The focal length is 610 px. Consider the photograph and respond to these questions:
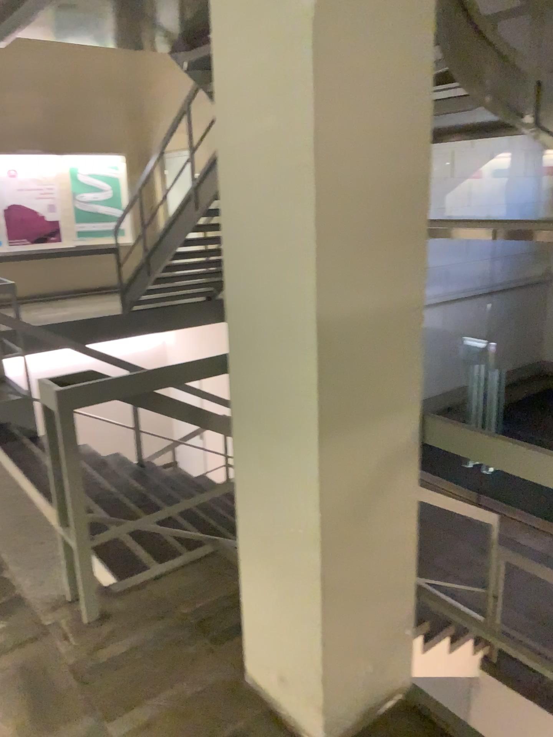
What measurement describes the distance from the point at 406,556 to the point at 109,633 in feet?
3.73

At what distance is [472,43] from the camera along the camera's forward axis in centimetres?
345

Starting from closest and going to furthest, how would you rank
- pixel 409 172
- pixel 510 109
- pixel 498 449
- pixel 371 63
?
pixel 371 63, pixel 409 172, pixel 498 449, pixel 510 109

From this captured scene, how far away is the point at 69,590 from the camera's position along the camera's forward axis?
2303mm

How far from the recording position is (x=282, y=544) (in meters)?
1.61

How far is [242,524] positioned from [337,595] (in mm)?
333

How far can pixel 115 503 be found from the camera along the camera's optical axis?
3896mm

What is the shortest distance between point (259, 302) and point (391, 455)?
1.74ft

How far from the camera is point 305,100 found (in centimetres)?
127

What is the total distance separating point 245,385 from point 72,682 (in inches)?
46.2

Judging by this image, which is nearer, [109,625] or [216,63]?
[216,63]

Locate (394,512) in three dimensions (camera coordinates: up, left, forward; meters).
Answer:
(-0.41, -0.32, 1.67)

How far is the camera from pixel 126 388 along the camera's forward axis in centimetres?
216

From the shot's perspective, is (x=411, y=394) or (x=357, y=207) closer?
(x=357, y=207)

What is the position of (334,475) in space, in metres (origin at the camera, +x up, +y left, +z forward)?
(-0.28, -0.14, 1.50)

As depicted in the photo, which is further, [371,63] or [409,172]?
[409,172]

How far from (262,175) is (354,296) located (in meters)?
0.35

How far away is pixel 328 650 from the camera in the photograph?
1587mm

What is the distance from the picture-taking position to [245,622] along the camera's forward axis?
5.94 feet

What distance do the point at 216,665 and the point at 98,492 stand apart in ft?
7.20

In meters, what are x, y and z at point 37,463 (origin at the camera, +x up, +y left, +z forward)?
(-0.67, 1.53, 3.95)

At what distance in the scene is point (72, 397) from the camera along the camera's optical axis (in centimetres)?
209

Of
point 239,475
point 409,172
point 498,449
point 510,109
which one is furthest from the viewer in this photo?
point 510,109
